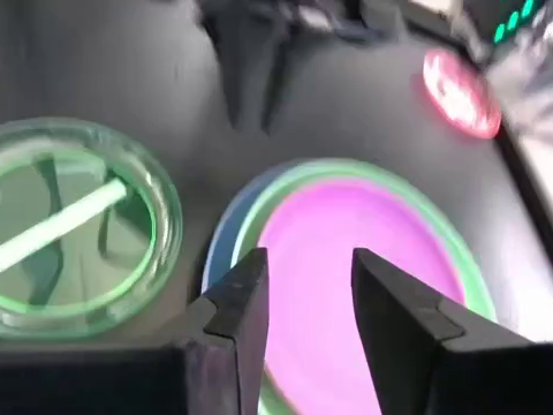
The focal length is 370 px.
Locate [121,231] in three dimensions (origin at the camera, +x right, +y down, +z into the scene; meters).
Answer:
(-0.116, 0.018, 0.278)

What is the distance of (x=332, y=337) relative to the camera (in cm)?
27.1

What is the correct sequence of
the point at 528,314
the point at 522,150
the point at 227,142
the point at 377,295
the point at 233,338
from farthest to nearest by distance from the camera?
the point at 522,150 > the point at 528,314 > the point at 227,142 > the point at 377,295 > the point at 233,338

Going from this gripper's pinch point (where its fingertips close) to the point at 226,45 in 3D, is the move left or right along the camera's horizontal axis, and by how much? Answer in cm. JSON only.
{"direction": "left", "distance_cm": 4.2}

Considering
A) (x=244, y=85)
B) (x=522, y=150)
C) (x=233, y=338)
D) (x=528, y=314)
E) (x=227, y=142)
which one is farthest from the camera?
(x=522, y=150)

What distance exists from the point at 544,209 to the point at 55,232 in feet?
2.02

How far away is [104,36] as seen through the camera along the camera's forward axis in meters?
0.36

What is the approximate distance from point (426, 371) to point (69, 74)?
362 mm

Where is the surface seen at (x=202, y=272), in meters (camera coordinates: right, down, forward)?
(-0.058, 0.050, 0.289)

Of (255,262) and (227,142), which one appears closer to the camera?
(255,262)

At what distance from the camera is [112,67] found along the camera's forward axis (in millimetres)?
347

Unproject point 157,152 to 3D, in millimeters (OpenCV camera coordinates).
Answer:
(-103, -47, 323)

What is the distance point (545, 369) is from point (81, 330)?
0.850 feet

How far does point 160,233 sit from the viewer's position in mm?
289

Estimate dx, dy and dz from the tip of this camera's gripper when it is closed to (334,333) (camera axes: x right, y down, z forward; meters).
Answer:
(0.032, 0.074, 0.165)

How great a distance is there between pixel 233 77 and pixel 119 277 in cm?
15.8

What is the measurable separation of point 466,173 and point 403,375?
499mm

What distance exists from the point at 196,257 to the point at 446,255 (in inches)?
8.69

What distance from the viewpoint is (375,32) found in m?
0.24

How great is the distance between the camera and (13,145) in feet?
0.90

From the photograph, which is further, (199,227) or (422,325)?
(199,227)

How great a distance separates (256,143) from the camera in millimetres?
375

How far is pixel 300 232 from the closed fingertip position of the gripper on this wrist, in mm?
187

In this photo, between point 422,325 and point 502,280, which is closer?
point 422,325

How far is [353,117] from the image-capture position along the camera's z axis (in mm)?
462

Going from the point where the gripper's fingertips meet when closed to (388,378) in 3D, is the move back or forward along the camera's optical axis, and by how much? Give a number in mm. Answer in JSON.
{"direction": "back", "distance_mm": 27}

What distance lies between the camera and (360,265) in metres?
0.10
